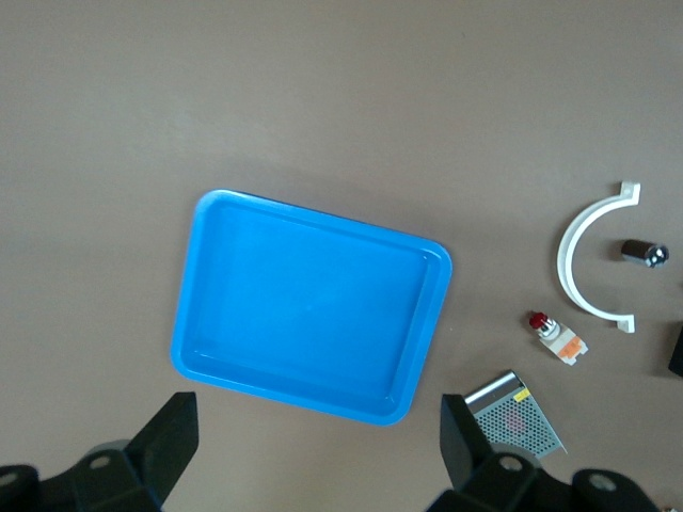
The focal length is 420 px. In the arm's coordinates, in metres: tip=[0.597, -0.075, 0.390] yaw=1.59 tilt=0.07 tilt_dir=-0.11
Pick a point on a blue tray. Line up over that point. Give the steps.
Blue tray: pixel (310, 308)
Spot straight below the gripper: (340, 260)
Error right in the picture ≈ -0.042 m
Error up in the picture ≈ -0.067 m
Picture right, in the arm's axes = (cos(yaw), sin(yaw)) = (cos(1.59), sin(1.59)) = (-0.019, 1.000)
Picture up, in the arm's axes = (-sin(yaw), cos(yaw)) = (-1.000, -0.019)
Move = error right × picture right + error up × picture up = -0.042 × (-0.019, 1.000) + (-0.067) × (-1.000, -0.019) = (0.068, -0.041) m
New position = tip + move = (0.597, -0.075) + (0.068, -0.041) = (0.665, -0.116) m
Length of the move = √(0.068² + (-0.041)²) = 0.079 m
Lined up before the move (within 0.02 m)? 0.079 ≥ 0.02, so no
